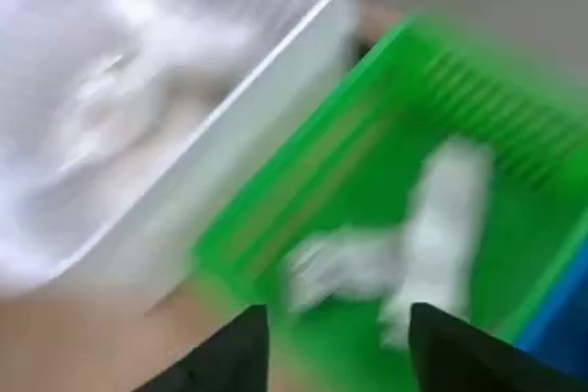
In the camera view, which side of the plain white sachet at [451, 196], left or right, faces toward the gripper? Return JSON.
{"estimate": "left"}
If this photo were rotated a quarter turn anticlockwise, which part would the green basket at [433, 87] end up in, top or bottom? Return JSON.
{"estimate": "top"}
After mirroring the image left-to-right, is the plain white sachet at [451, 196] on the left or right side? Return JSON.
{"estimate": "left"}
